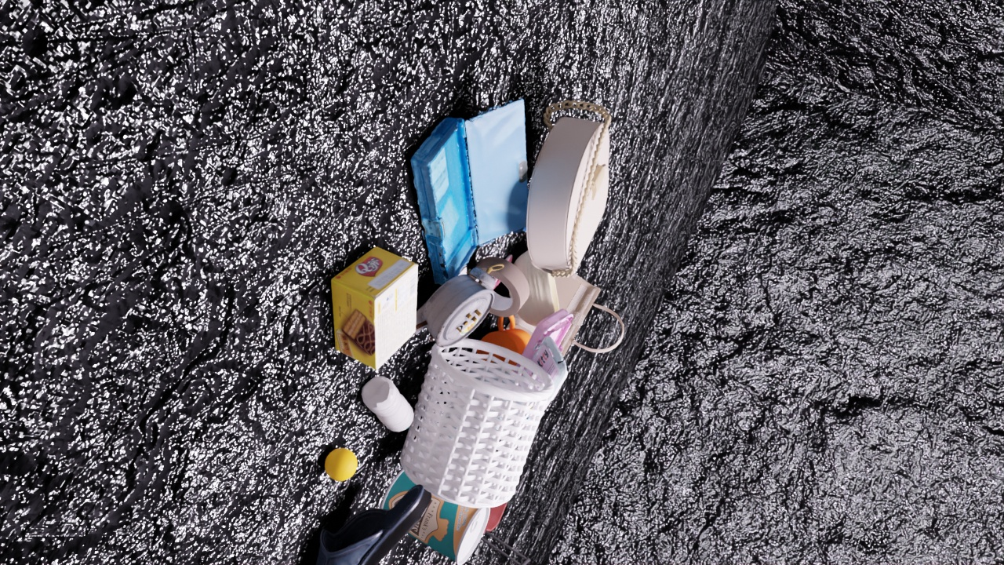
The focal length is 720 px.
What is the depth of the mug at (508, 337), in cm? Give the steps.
Edge pixels: (482, 337), (523, 351)
Real size across the line of sight ≈ 7.8 cm
Apparent size = √((523 − 482)² + (351 − 337)²) = 43 px
Distance from the camera = focal length × real size / apparent size = 720 × 7.8 / 43 = 130.6 cm
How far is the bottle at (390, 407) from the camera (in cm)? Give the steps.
Edge pixels: (368, 381), (409, 427)
Real size across the line of sight ≈ 8.4 cm
Apparent size = √((409 − 368)² + (427 − 381)²) = 62 px
Distance from the camera = focal length × real size / apparent size = 720 × 8.4 / 62 = 97.5 cm
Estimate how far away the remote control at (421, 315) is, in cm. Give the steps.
Edge pixels: (466, 267), (415, 332)
Real size across the line of sight ≈ 11.9 cm
Apparent size = √((466 − 415)² + (332 − 267)²) = 83 px
Distance from the camera = focal length × real size / apparent size = 720 × 11.9 / 83 = 103.2 cm
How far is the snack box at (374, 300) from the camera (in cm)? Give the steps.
Edge pixels: (376, 247), (375, 369)
Real size across the line of sight ≈ 13.9 cm
Apparent size = √((376 − 375)² + (369 − 247)²) = 122 px
Distance from the camera = focal length × real size / apparent size = 720 × 13.9 / 122 = 82.0 cm
